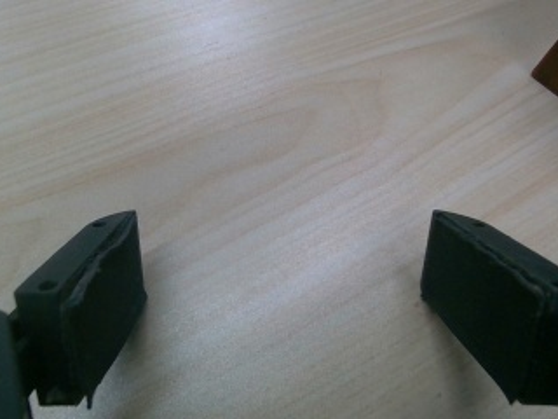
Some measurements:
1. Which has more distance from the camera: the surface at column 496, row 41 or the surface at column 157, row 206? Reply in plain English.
Of the surface at column 157, row 206 and the surface at column 496, row 41, the one with the larger depth is the surface at column 496, row 41.
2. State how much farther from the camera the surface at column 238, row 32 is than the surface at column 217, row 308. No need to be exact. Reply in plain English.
Behind the surface at column 217, row 308, at a greater camera distance, sits the surface at column 238, row 32, by 56 mm.
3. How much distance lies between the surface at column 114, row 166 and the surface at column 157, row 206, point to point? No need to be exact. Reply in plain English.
A straight line from the surface at column 114, row 166 to the surface at column 157, row 206 would be 23 mm long.
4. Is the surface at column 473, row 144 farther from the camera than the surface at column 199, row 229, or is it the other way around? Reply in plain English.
Between the surface at column 473, row 144 and the surface at column 199, row 229, the greater distance from the camera belongs to the surface at column 473, row 144.
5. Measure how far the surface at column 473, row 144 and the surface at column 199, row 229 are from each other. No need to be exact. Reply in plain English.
The distance from the surface at column 473, row 144 to the surface at column 199, row 229 is 99 mm.
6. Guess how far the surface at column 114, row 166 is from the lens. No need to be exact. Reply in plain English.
From the lens, the surface at column 114, row 166 is about 123 mm away.
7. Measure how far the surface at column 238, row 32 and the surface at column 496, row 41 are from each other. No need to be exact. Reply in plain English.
The surface at column 238, row 32 and the surface at column 496, row 41 sit about 108 mm from each other.
